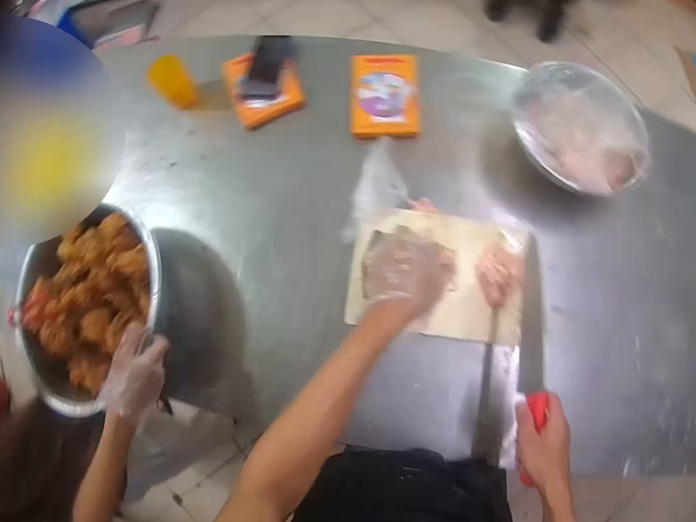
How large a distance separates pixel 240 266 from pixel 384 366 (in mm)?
304

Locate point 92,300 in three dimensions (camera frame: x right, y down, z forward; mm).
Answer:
(-452, 56, 631)

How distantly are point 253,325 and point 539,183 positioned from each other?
589 mm

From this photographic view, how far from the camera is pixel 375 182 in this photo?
701 mm

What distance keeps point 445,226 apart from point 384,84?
308 millimetres

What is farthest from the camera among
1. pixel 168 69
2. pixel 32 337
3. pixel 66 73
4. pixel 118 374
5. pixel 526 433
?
pixel 66 73

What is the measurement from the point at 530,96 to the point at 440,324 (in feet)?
1.420

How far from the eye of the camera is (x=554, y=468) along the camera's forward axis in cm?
41.7

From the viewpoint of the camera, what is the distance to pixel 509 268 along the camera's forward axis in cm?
65.1

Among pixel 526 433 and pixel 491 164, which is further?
pixel 491 164

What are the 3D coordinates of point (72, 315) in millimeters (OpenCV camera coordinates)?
(-492, 81, 616)

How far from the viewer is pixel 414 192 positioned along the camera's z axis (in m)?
0.715

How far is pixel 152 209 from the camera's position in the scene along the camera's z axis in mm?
782

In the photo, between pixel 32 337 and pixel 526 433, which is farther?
pixel 32 337

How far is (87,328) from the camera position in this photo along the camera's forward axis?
62.0 centimetres

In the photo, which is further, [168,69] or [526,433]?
[168,69]

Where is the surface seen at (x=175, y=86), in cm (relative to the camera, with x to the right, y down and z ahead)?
(-36.5, -36.5, 76.4)

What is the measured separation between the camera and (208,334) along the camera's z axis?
71.2cm

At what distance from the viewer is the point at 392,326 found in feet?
1.462

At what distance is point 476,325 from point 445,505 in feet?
1.063

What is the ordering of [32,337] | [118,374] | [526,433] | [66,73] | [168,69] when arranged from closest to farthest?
1. [526,433]
2. [118,374]
3. [32,337]
4. [168,69]
5. [66,73]

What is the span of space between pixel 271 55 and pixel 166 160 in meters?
0.306

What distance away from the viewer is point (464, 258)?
675mm
